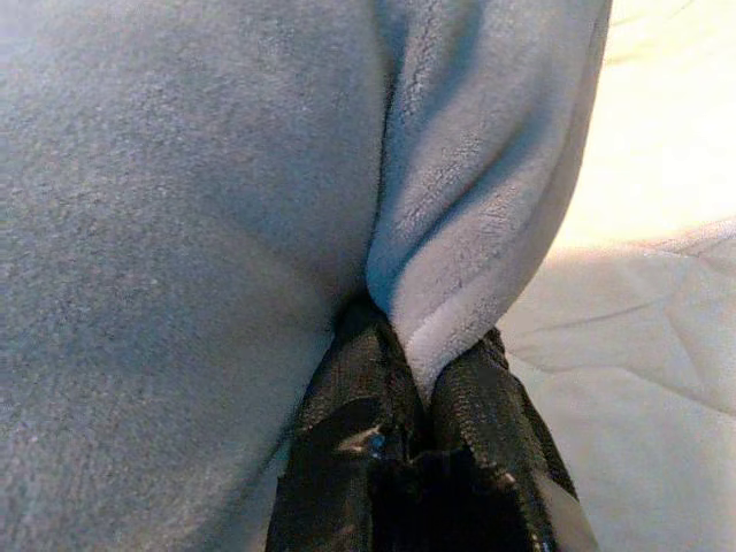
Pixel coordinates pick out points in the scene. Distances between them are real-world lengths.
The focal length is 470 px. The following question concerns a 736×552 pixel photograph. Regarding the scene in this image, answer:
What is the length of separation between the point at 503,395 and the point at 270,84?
0.180 feet

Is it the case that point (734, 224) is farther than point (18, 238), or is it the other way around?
point (734, 224)

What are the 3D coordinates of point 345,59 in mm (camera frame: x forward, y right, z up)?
(69, -3, 32)

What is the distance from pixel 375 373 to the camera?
6.7 centimetres

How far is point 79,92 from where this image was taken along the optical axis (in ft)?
0.198

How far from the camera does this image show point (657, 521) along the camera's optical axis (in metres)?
0.184

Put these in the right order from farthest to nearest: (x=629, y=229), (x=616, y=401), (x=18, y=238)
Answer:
(x=629, y=229) > (x=616, y=401) > (x=18, y=238)

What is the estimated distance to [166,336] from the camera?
0.203 feet

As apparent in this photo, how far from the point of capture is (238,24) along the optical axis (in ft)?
0.209

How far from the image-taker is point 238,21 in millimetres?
64

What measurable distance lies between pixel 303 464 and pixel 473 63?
63mm

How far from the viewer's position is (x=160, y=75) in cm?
6.2

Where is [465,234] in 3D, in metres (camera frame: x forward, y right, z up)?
(0.074, 0.016, 0.006)

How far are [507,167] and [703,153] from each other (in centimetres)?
33.6

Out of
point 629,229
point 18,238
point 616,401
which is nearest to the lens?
point 18,238

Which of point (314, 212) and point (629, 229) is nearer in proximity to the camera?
point (314, 212)

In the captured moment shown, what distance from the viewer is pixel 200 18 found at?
0.206 ft

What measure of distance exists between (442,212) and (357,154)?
0.017 meters

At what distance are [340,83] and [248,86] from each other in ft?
0.045

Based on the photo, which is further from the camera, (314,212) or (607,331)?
(607,331)

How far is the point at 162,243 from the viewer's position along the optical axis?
0.061m

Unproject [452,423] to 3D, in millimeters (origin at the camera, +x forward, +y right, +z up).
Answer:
(63, 11, -21)
